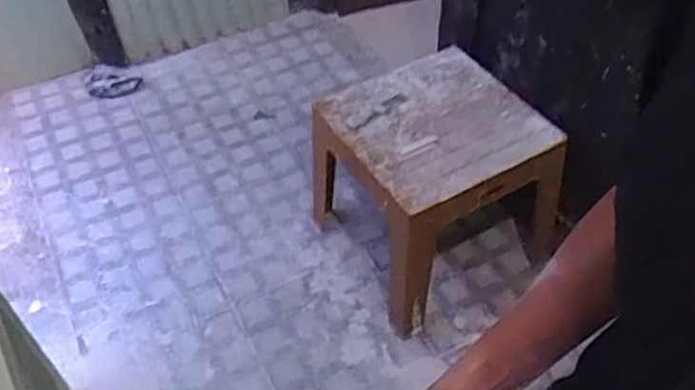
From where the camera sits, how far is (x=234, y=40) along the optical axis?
8.317ft

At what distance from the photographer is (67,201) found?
6.794 feet

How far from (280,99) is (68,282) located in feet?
3.053

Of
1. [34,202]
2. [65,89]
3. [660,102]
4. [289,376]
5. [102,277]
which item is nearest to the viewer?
[660,102]

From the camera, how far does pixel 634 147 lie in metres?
1.401

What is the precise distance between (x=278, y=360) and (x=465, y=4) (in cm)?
99.6

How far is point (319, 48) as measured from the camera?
101.50 inches

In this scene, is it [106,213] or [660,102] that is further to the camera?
[106,213]

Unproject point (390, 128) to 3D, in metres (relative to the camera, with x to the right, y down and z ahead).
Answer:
(0.102, -0.156, 1.593)

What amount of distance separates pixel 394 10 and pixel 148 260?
147.2 cm

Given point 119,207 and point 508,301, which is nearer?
point 508,301

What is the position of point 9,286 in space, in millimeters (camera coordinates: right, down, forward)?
(-913, 248, 1826)

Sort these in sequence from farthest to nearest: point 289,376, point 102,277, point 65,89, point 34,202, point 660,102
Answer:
point 65,89
point 34,202
point 102,277
point 289,376
point 660,102

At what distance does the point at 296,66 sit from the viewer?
246.1 centimetres

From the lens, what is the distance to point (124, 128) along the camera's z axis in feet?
7.459

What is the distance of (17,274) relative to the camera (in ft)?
6.108

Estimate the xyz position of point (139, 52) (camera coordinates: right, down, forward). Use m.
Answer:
(-0.744, -0.509, 2.423)

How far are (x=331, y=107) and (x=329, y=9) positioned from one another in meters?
1.210

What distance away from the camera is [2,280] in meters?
1.822

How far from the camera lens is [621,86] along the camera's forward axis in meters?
1.397

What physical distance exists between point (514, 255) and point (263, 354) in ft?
2.376

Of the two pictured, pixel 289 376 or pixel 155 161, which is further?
pixel 155 161

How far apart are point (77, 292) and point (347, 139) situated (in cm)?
87.8
